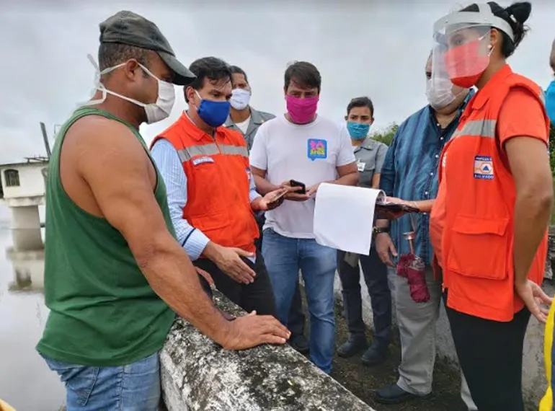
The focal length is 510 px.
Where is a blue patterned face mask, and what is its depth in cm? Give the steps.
Location: (213, 111)
Endpoints: (199, 105), (226, 117)
Span in the image = √((226 − 199)² + (117 − 105)²) = 30 px
Real span ≈ 10.0 cm
Distance = focal length × real span ÷ span in the image = 510 × 10.0 ÷ 30 = 170.0 cm
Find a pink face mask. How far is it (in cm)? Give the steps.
Location: (301, 109)
Endpoints: (287, 107), (315, 110)
Span in the image = √((315 − 287)² + (110 − 107)²) = 28 px
Real span ≈ 11.3 cm
Distance = focal length × real span ÷ span in the image = 510 × 11.3 ÷ 28 = 205.8 cm
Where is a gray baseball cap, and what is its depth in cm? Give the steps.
Location: (143, 40)
Endpoints: (108, 17), (195, 76)
Span in the image = √((195 − 108)² + (76 − 17)²) = 105 px
Real span ≈ 23.8 cm
Distance = focal length × real span ÷ span in the image = 510 × 23.8 ÷ 105 = 115.6 cm
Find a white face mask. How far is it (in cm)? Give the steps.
Location: (149, 108)
Endpoints: (95, 78), (173, 106)
Span in the image = √((173 − 95)² + (106 − 78)²) = 83 px
Real span ≈ 20.1 cm
Distance = focal length × real span ÷ span in the image = 510 × 20.1 ÷ 83 = 123.5 cm
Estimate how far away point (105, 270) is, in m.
1.071
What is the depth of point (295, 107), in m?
2.010
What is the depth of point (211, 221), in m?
1.680
